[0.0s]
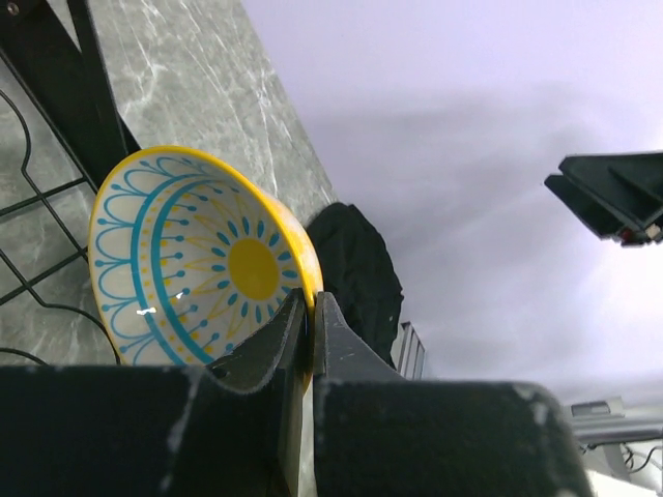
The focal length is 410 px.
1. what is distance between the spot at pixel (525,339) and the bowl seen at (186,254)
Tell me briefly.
About 69.0cm.
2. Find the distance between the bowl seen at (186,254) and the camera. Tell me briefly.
I'd estimate 19.8cm.
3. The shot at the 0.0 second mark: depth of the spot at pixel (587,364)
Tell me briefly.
That's 71.3cm.
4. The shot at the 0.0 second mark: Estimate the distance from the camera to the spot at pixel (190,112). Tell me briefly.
The spot at pixel (190,112) sits about 38.8cm away.
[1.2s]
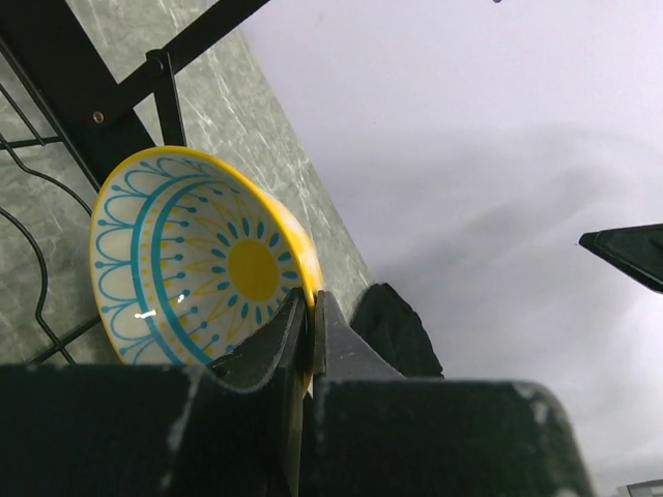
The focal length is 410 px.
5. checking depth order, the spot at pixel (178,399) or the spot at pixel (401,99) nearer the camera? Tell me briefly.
I'd say the spot at pixel (178,399).
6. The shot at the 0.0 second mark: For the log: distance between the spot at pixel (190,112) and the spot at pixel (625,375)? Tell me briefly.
Roughly 80.5cm.
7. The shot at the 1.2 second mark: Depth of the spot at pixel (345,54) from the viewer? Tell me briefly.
56.3cm or so.
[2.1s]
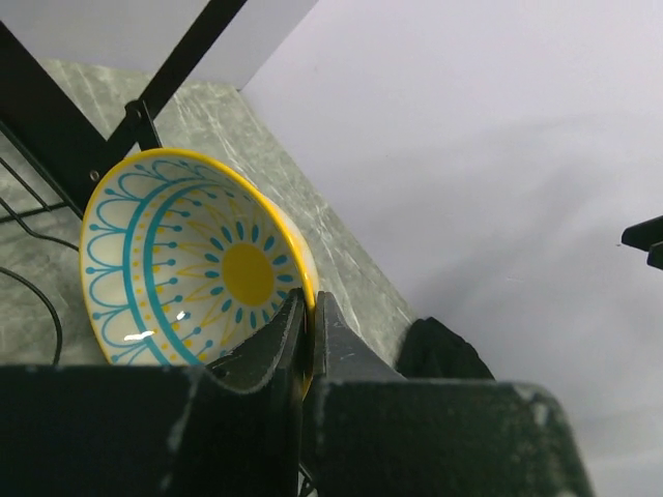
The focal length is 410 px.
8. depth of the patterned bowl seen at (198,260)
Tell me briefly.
19.9cm.
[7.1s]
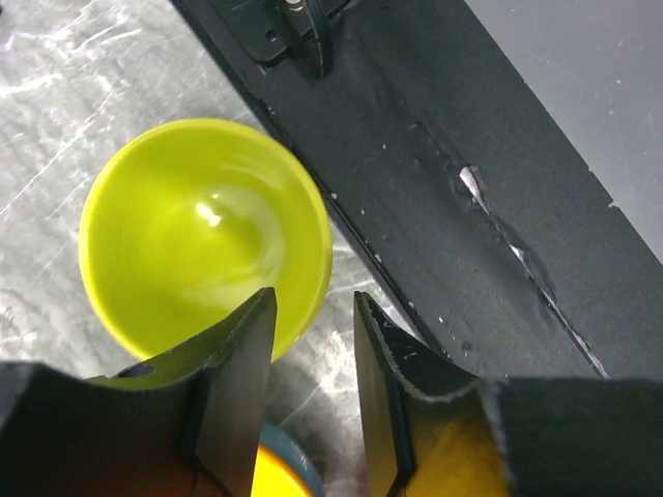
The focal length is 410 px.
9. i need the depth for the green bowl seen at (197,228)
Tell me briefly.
The depth is 21.6cm.
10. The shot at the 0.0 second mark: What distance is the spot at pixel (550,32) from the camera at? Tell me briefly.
50.4cm, roughly.
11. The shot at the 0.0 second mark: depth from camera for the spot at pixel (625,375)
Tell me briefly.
Looks like 70.3cm.
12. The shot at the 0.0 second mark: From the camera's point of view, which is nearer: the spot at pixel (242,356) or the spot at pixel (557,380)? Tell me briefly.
Should be the spot at pixel (242,356).
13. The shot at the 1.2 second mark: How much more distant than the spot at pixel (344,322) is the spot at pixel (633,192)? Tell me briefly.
The spot at pixel (633,192) sits 42.9cm further back.
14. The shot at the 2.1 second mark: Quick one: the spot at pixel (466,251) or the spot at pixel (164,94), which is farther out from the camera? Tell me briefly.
The spot at pixel (466,251) lies farther out.
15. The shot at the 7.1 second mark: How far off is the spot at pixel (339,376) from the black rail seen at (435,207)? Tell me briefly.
About 10.8cm.
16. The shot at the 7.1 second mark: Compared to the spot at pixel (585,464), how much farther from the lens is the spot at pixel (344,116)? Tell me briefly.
Roughly 18.8cm farther from the camera.
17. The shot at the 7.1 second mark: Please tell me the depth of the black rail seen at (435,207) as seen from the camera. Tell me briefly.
Looks like 21.5cm.
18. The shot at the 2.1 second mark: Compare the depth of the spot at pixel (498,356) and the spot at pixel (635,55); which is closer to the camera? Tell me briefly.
The spot at pixel (635,55), I think.
